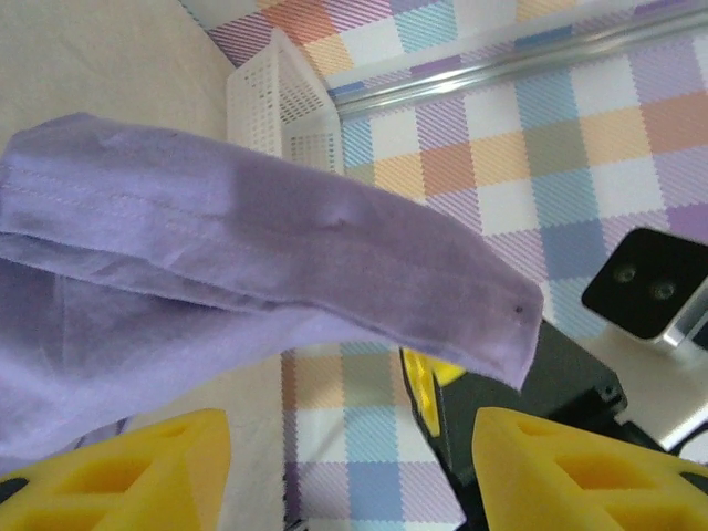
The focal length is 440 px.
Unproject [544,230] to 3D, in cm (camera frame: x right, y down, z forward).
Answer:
(31.3, -5.8, 68.8)

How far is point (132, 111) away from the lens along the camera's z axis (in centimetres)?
46.0

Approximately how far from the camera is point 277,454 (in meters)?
0.654

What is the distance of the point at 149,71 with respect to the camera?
0.495m

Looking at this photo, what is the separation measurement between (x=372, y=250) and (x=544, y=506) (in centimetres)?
7.3

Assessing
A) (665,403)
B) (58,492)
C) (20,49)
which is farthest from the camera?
(20,49)

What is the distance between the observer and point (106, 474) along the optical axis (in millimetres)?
72

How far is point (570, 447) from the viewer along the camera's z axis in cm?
7.2

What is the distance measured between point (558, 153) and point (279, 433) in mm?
631

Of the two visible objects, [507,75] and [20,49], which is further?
[507,75]

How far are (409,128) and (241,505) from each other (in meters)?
0.663

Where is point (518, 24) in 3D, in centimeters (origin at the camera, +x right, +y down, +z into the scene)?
(26.7, -37.9, 67.3)

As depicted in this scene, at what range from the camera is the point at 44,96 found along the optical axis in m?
0.366

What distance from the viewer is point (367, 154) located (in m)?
0.821

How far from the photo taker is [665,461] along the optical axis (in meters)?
0.067

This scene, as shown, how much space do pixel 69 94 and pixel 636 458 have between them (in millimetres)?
477

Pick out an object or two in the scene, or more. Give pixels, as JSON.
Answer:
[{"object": "t-shirt", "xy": [277, 232]}, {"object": "white plastic basket", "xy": [282, 105]}]

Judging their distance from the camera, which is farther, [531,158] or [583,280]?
[531,158]
